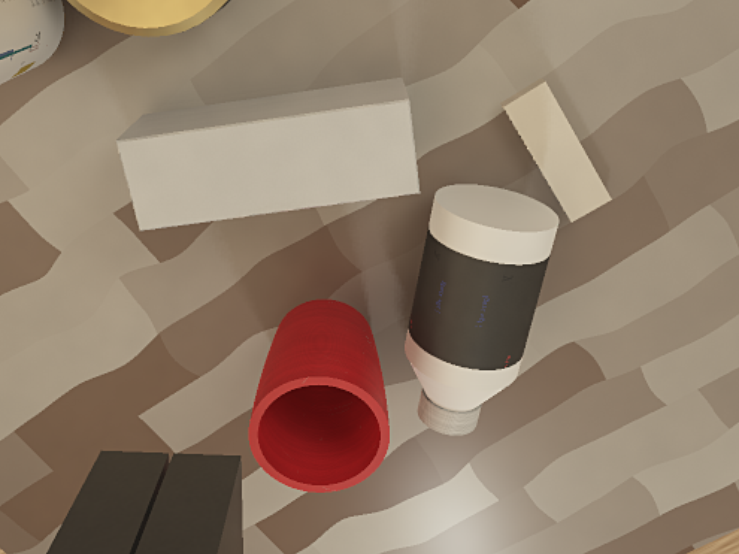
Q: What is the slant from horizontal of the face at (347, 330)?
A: 86 deg
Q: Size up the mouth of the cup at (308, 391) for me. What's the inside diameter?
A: 5.2 centimetres
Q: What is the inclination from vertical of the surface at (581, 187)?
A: 90 deg
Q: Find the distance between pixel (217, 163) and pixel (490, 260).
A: 12.0 centimetres
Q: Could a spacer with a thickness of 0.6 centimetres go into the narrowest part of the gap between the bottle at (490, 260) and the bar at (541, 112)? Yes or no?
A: yes
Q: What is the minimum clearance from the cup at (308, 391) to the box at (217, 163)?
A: 6.2 centimetres
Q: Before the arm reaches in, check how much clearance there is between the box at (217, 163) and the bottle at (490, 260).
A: 1.2 centimetres
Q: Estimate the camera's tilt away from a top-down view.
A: 27 deg
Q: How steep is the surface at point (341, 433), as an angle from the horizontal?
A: 87 deg
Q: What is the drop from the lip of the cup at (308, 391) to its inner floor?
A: 7.0 centimetres
